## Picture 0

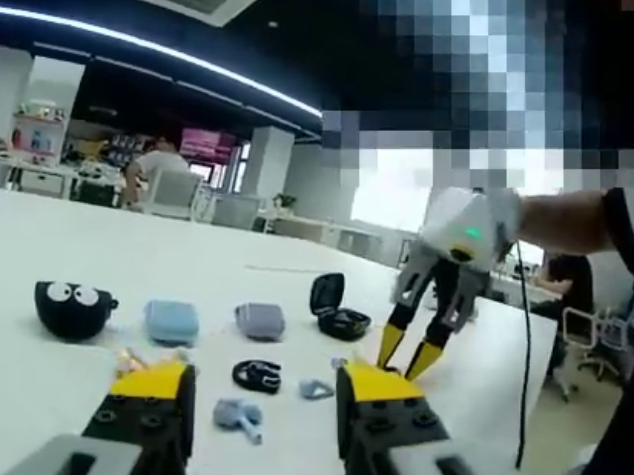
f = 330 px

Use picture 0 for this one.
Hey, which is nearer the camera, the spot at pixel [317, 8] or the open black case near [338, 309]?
The open black case near [338, 309]
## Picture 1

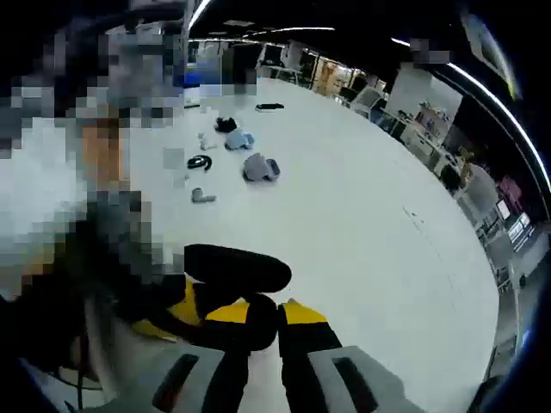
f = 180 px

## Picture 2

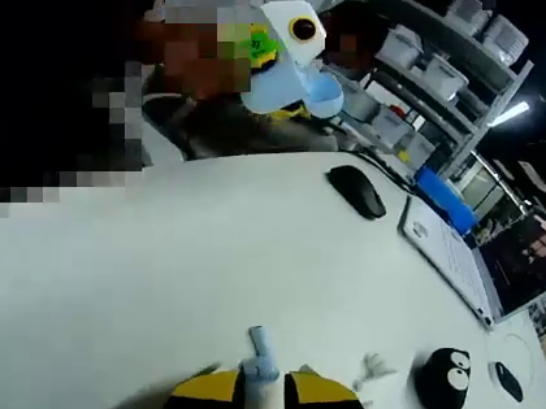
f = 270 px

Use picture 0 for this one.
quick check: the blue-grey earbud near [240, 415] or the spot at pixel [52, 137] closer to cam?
The blue-grey earbud near [240, 415]
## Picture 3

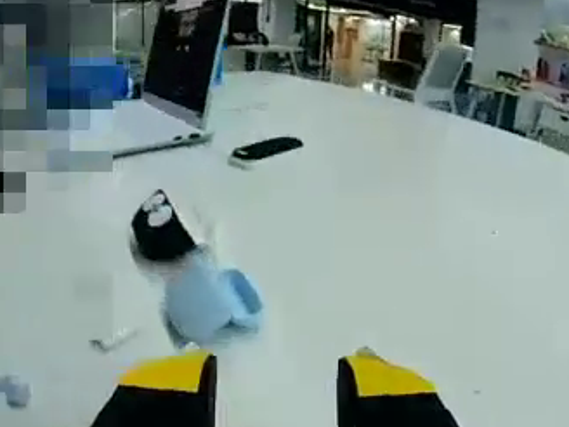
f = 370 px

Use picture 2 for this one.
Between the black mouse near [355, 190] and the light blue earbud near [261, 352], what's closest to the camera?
The light blue earbud
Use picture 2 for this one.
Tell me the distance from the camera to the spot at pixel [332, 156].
50 centimeters
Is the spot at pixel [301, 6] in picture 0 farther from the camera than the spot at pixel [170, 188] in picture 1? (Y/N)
Y
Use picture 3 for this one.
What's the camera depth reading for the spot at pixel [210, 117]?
70 centimeters
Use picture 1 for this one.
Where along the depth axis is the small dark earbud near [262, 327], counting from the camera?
10 centimeters
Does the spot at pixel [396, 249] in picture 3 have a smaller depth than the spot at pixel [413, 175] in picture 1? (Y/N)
Y
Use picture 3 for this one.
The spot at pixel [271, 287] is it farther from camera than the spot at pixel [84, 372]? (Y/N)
Y
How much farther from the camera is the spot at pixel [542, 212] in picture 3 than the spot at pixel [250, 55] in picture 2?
26 centimeters
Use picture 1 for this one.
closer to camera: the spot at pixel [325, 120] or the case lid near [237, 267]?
The case lid near [237, 267]
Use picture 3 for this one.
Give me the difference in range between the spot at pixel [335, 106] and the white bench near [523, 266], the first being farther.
59 centimeters
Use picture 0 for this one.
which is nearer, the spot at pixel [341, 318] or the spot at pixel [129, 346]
The spot at pixel [129, 346]
